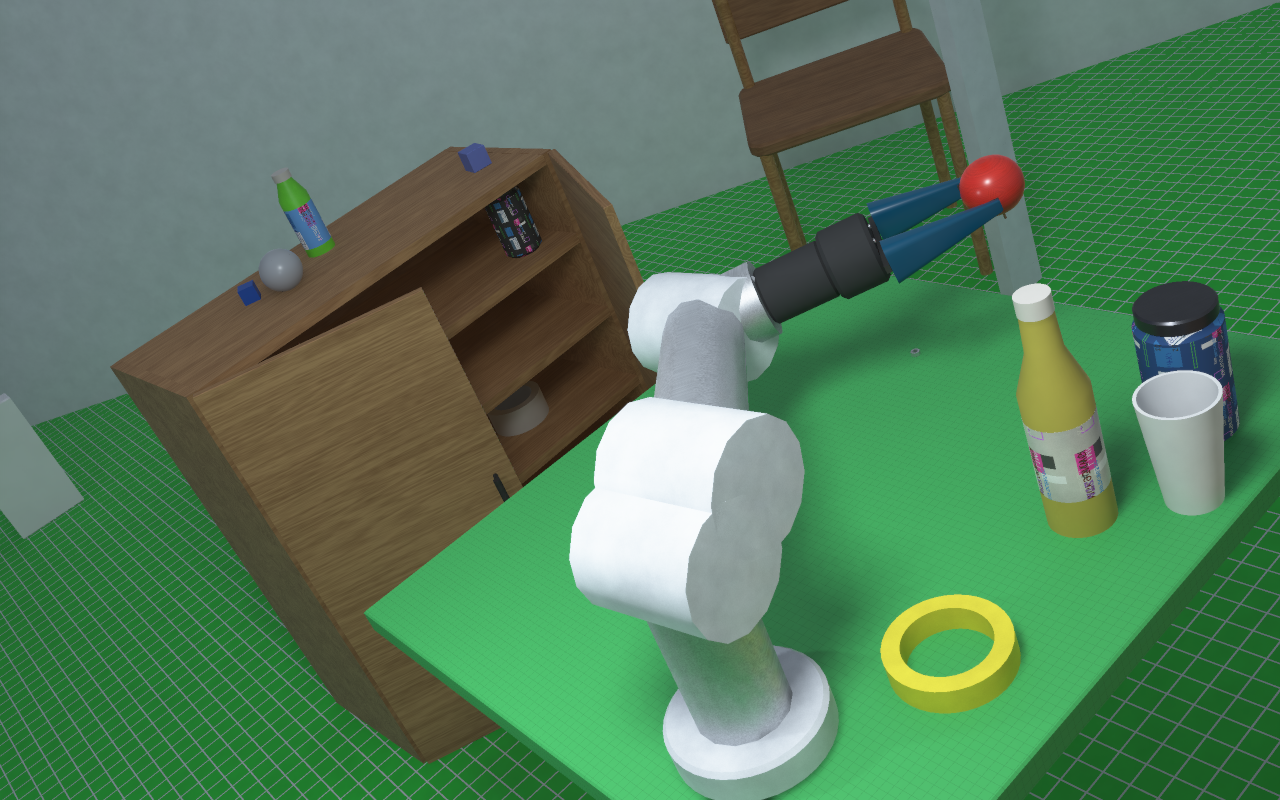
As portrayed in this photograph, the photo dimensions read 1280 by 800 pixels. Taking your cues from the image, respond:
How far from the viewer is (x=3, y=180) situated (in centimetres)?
371.7

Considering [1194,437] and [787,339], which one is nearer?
[1194,437]

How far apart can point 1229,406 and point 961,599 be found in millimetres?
302

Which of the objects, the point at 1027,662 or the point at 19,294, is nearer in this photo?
the point at 1027,662

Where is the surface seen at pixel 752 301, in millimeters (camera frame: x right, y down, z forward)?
(111, -97, 1243)

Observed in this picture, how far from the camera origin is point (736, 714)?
96.1 cm

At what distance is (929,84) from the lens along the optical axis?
2568 mm

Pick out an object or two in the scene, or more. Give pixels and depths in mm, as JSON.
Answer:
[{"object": "bottle", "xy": [1061, 423], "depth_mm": 1021}]

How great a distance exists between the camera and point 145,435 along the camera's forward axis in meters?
3.75

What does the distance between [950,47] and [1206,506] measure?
1.53 meters

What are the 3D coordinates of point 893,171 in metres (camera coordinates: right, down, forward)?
(0.687, -0.620, 3.406)

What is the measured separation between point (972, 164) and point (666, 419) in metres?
0.48

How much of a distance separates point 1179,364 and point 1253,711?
2.583 feet

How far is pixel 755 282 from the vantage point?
4.126 feet

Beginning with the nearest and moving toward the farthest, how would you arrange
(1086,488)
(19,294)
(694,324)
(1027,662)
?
(1027,662), (1086,488), (694,324), (19,294)

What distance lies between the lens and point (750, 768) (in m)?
0.95

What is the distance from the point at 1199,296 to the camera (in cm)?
107.1

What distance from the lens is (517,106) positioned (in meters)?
3.59
